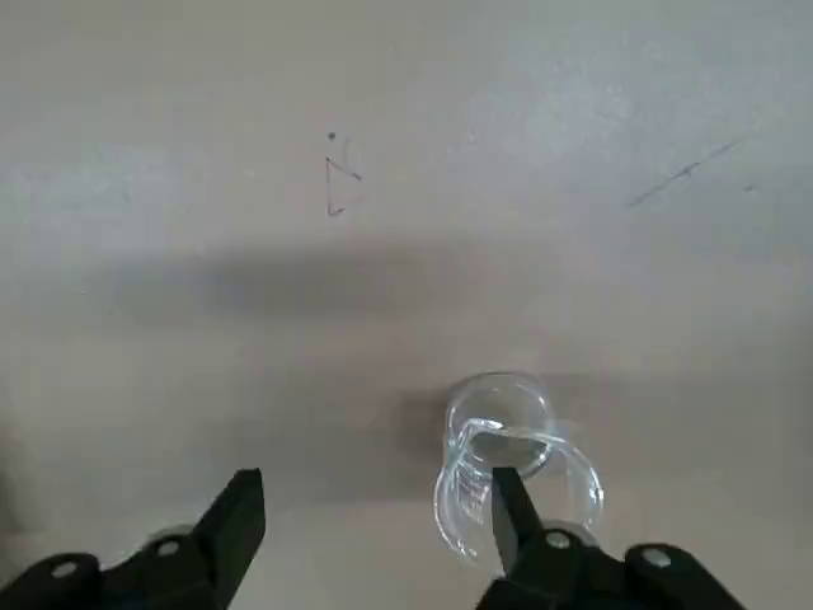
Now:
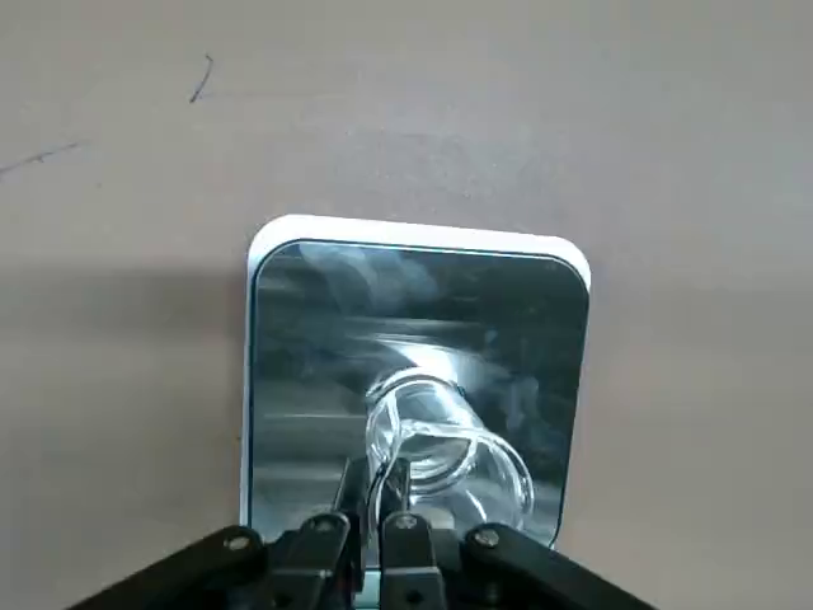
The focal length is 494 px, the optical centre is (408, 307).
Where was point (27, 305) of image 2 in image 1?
[671, 336]
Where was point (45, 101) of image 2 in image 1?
[701, 108]
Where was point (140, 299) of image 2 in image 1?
[797, 314]
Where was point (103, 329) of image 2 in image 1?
[752, 352]
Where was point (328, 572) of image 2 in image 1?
on the gripper
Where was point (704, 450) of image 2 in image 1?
out of view
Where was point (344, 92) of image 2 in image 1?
out of view
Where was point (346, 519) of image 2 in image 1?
on the gripper
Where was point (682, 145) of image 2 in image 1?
out of view
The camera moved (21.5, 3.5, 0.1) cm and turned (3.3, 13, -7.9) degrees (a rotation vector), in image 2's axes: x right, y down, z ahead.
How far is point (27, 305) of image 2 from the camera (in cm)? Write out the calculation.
Same point in image 1: (671, 336)
Lens distortion: small
With the camera's turn undone = (671, 336) rotated by (-3.3, -13, 7.9) degrees = (535, 387)
Shift in x = 535 - 27 = 508 px
Pixels from centre = 535 - 408 = 127 px
Depth = (focal length * move right - pixels from centre * move ahead) / shift = (494 * 21.5 - 127 * 0.1) / 508 = (10621 - 12.7) / 508 = 10608.3 / 508 = 20.9 cm
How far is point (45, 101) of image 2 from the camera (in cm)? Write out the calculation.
Same point in image 1: (701, 108)
Lens distortion: small
With the camera's turn undone = (701, 108) rotated by (-3.3, -13, 7.9) degrees = (581, 188)
Shift in x = 581 - 45 = 536 px
Pixels from centre = 581 - 408 = 173 px
Depth = (focal length * move right - pixels from centre * move ahead) / shift = (494 * 21.5 - 173 * 0.1) / 536 = (10621 - 17.3) / 536 = 10603.7 / 536 = 19.8 cm
